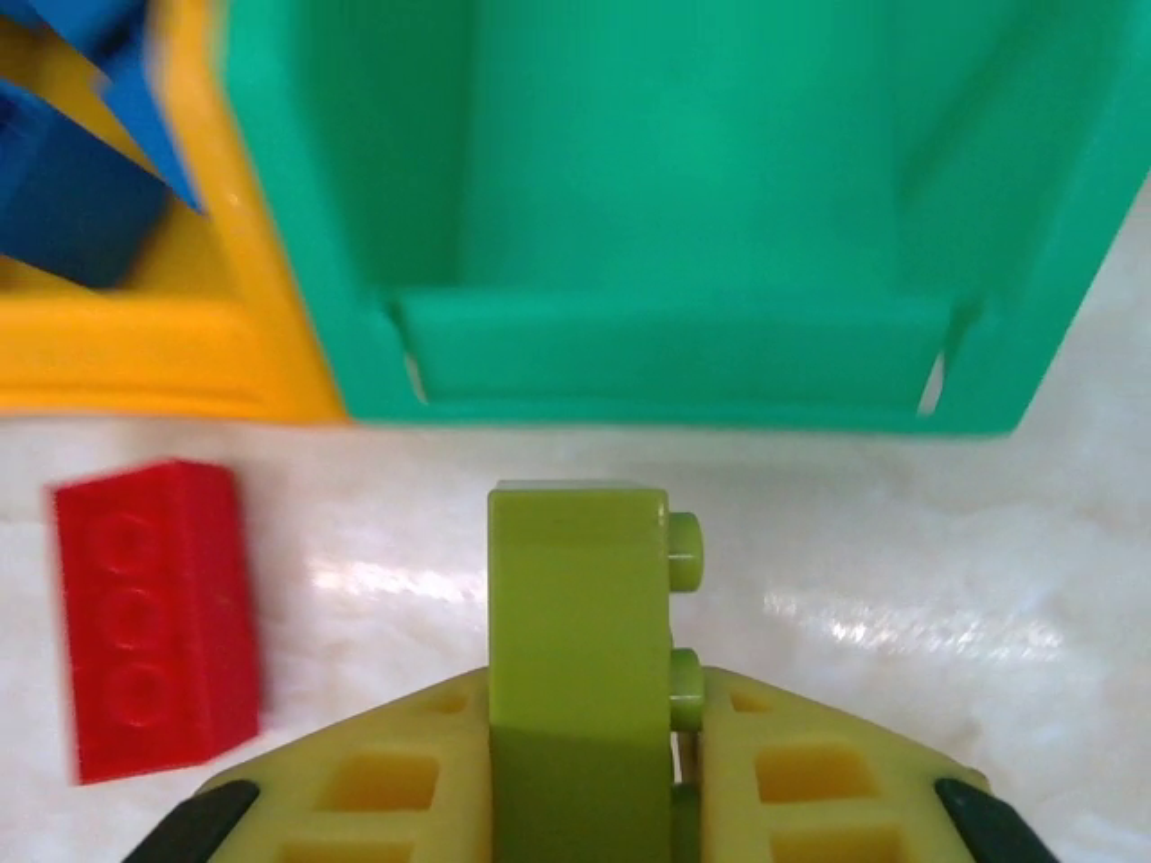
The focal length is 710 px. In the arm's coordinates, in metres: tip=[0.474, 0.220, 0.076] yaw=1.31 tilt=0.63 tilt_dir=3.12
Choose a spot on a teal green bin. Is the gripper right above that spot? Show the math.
Teal green bin: pixel (718, 367)
Going straight down, the gripper lands at: (580, 706)
Error right in the picture: about 0.021 m
Error up in the picture: about 0.051 m
Picture right, in the arm's axes = (cos(yaw), sin(yaw)) = (cos(1.31), sin(1.31)) = (0.258, 0.966)
Picture up, in the arm's axes = (-sin(yaw), cos(yaw)) = (-0.966, 0.258)
Move = error right * picture right + error up * picture up = 0.021 * (0.258, 0.966) + 0.051 * (-0.966, 0.258) = (-0.044, 0.033) m
Goal = tip + move = (0.474, 0.220) + (-0.044, 0.033) = (0.430, 0.253) m
Distance to move = sqrt((-0.044)^2 + 0.033^2) = 0.055 m
Lined up (within 0.02 m)? 0.055 >= 0.02, so no
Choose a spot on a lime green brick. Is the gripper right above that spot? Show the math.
Lime green brick: pixel (576, 630)
Going straight down, the gripper lands at: (580, 706)
Error right in the picture: about 0.003 m
Error up in the picture: about 0.012 m
Picture right, in the arm's axes = (cos(yaw), sin(yaw)) = (cos(1.31), sin(1.31)) = (0.258, 0.966)
Picture up, in the arm's axes = (-sin(yaw), cos(yaw)) = (-0.966, 0.258)
Move = error right * picture right + error up * picture up = 0.003 * (0.258, 0.966) + 0.012 * (-0.966, 0.258) = (-0.011, 0.006) m
Goal = tip + move = (0.474, 0.220) + (-0.011, 0.006) = (0.463, 0.226) m
Distance to move = sqrt((-0.011)^2 + 0.006^2) = 0.013 m
Lined up (within 0.02 m)? 0.013 < 0.02, so yes
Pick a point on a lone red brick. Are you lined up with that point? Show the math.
Lone red brick: pixel (153, 612)
Going straight down, the gripper lands at: (580, 706)
Error right in the picture: about -0.097 m
Error up in the picture: about 0.008 m
Picture right, in the arm's axes = (cos(yaw), sin(yaw)) = (cos(1.31), sin(1.31)) = (0.258, 0.966)
Picture up, in the arm's axes = (-sin(yaw), cos(yaw)) = (-0.966, 0.258)
Move = error right * picture right + error up * picture up = -0.097 * (0.258, 0.966) + 0.008 * (-0.966, 0.258) = (-0.033, -0.092) m
Goal = tip + move = (0.474, 0.220) + (-0.033, -0.092) = (0.441, 0.128) m
Distance to move = sqrt((-0.033)^2 + (-0.092)^2) = 0.098 m
Lined up (within 0.02 m)? 0.098 >= 0.02, so no
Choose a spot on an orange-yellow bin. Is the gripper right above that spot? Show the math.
Orange-yellow bin: pixel (160, 351)
Going straight down, the gripper lands at: (580, 706)
Error right in the picture: about -0.083 m
Error up in the picture: about 0.059 m
Picture right, in the arm's axes = (cos(yaw), sin(yaw)) = (cos(1.31), sin(1.31)) = (0.258, 0.966)
Picture up, in the arm's axes = (-sin(yaw), cos(yaw)) = (-0.966, 0.258)
Move = error right * picture right + error up * picture up = -0.083 * (0.258, 0.966) + 0.059 * (-0.966, 0.258) = (-0.078, -0.065) m
Goal = tip + move = (0.474, 0.220) + (-0.078, -0.065) = (0.396, 0.155) m
Distance to move = sqrt((-0.078)^2 + (-0.065)^2) = 0.102 m
Lined up (within 0.02 m)? 0.102 >= 0.02, so no
